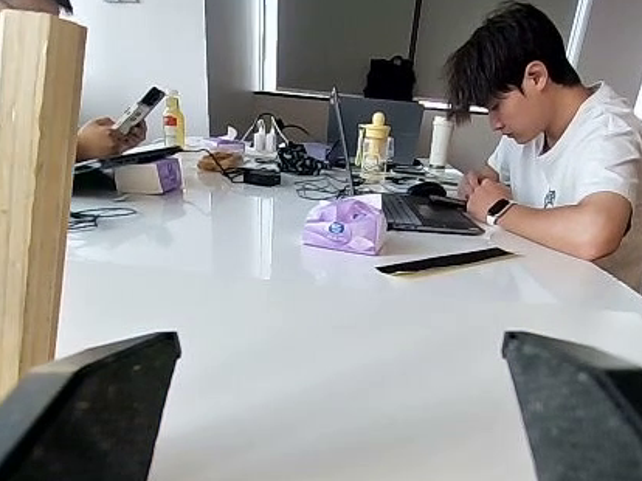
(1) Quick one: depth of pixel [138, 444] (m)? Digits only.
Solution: 0.083
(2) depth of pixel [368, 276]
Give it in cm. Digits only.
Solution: 61.5
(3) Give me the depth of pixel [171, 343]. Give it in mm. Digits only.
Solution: 100
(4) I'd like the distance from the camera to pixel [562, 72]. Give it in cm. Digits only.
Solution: 95.5
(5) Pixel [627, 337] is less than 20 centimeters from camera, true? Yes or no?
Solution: no
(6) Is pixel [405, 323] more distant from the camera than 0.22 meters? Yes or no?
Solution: yes
